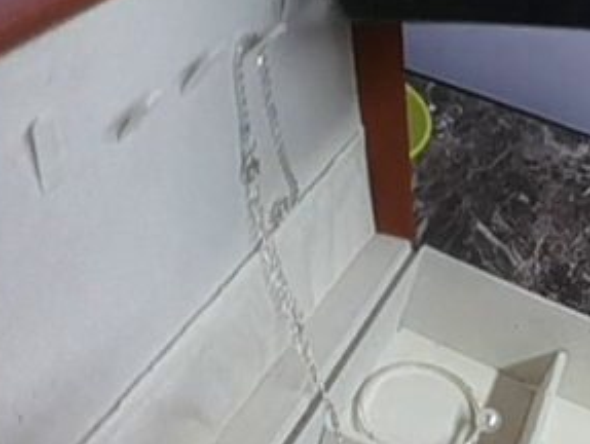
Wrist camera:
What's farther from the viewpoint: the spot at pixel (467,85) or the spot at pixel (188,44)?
the spot at pixel (467,85)
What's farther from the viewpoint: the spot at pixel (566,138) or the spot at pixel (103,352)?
the spot at pixel (566,138)
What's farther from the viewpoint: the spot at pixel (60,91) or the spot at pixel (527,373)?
the spot at pixel (527,373)
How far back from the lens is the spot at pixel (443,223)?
0.42 m
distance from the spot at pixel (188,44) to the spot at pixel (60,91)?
0.05 m
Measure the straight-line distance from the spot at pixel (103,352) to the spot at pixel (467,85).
0.50 m
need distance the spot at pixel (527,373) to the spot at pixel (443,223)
0.12 m
